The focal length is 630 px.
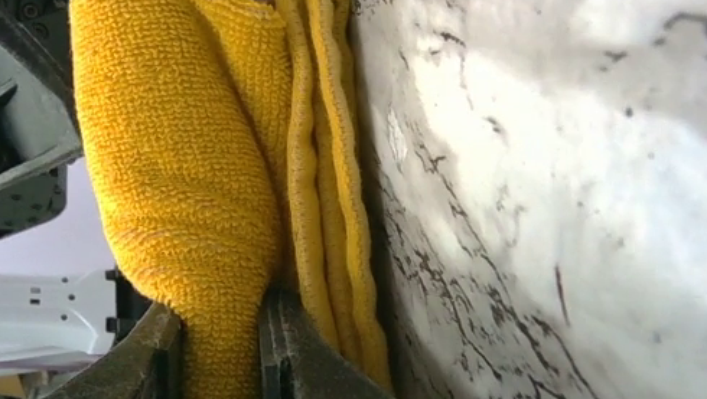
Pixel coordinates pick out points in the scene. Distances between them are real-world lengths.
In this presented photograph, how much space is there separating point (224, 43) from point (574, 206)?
0.09 m

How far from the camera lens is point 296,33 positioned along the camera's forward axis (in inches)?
5.03

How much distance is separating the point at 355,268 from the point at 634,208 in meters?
0.07

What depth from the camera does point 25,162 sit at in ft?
0.58

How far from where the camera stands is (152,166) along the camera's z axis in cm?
11.6

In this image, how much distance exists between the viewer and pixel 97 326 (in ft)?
1.64

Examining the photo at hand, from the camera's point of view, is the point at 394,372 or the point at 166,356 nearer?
the point at 166,356

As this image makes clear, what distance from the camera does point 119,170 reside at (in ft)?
0.38

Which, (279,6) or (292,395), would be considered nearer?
(292,395)

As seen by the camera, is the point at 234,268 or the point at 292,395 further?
the point at 234,268

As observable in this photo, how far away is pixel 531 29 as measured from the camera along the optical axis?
2.42 inches

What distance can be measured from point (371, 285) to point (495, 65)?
0.06m

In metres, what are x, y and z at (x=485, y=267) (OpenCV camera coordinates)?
(0.016, 0.008, 0.079)

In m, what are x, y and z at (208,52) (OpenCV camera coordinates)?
(-0.029, -0.029, 0.123)

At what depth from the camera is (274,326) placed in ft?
0.37

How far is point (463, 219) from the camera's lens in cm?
8.4

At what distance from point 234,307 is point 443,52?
63 mm

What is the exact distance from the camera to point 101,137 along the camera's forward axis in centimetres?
11.7

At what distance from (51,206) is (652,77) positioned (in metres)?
0.35

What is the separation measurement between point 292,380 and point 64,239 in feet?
2.46

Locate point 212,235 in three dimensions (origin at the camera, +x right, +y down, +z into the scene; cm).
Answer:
(-2.7, 0.7, 11.7)
